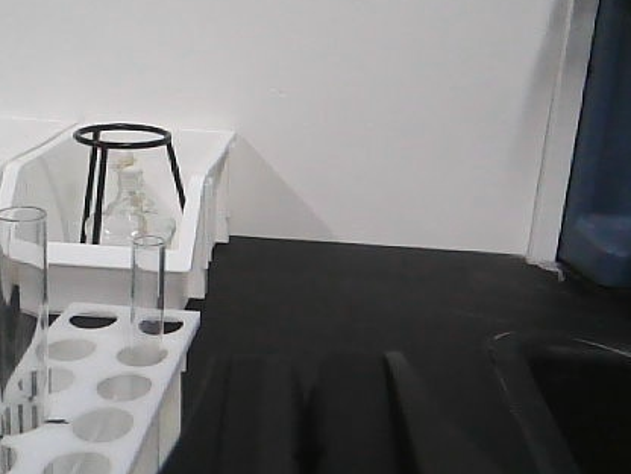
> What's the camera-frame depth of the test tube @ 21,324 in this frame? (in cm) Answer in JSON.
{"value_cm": 29.2}
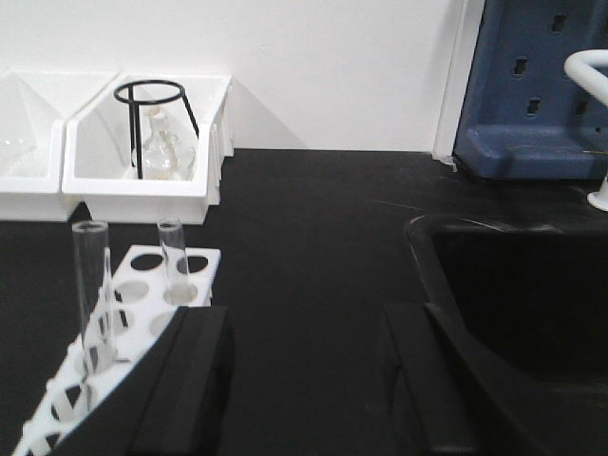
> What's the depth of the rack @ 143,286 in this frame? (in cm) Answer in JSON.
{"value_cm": 33.1}
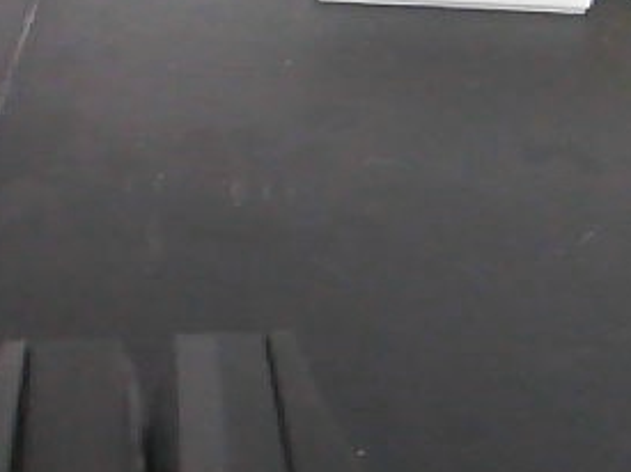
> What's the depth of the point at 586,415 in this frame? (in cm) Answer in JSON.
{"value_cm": 34.7}
